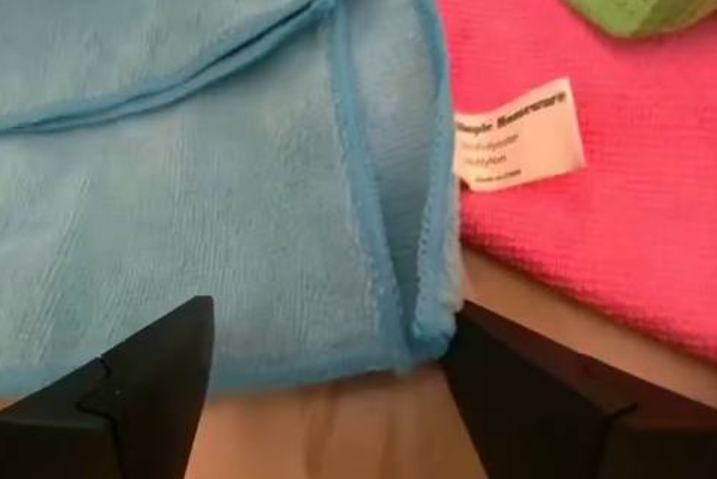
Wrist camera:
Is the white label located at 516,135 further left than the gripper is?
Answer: no
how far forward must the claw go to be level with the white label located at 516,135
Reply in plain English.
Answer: Measured along the approach axis, the fingertips are short of the white label located at 516,135 by 0.014 m.
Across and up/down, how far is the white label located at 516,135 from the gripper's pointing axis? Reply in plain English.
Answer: The sideways and vertical offset from the gripper's axis to the white label located at 516,135 is 0.041 m right and 0.038 m up.
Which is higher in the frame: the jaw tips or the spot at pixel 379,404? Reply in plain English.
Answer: In the frame, the jaw tips appear higher than the spot at pixel 379,404.
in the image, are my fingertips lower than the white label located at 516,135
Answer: Yes.
